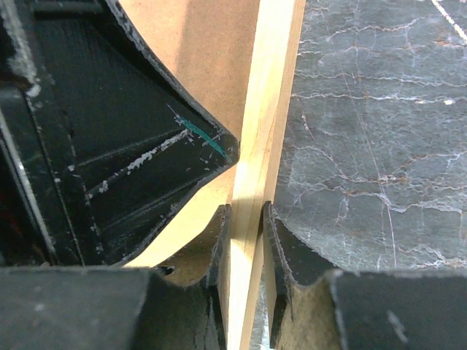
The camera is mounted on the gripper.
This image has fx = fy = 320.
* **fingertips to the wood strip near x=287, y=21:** 8.5 centimeters
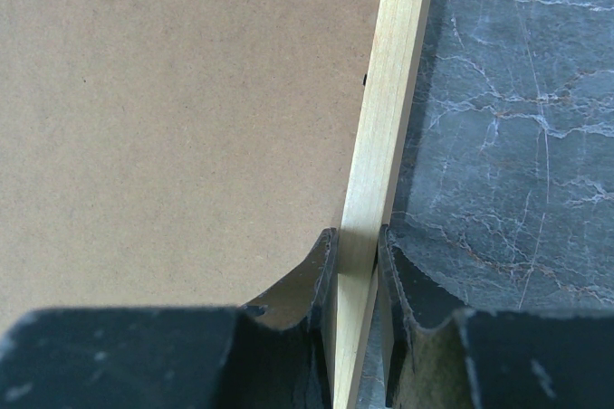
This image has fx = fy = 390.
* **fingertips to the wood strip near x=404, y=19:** 8.1 centimeters
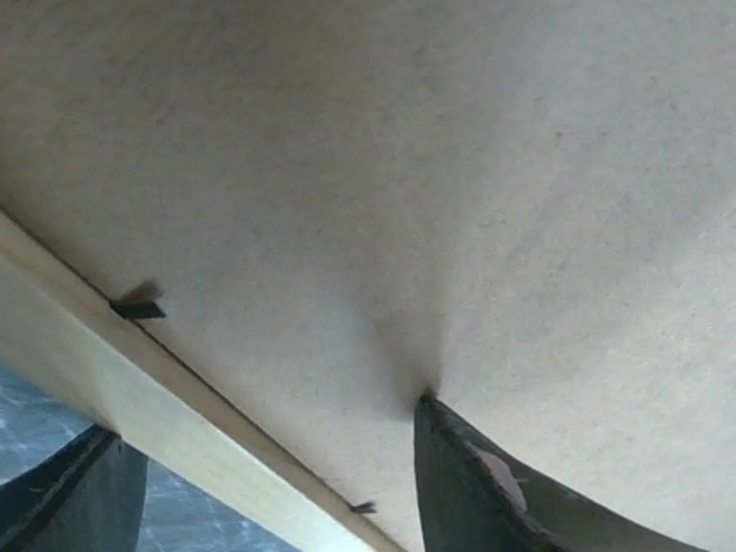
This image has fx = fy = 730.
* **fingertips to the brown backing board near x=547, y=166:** 7.3 centimeters
